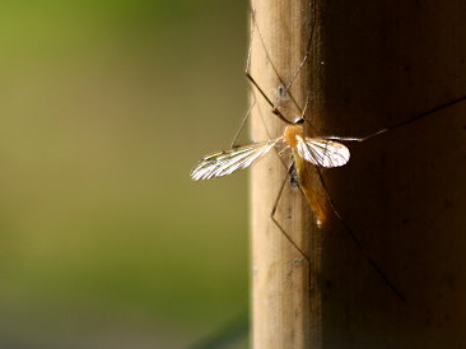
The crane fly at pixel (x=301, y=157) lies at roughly 7 inches from the camera.
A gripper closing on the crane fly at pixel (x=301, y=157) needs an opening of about 1 inch.
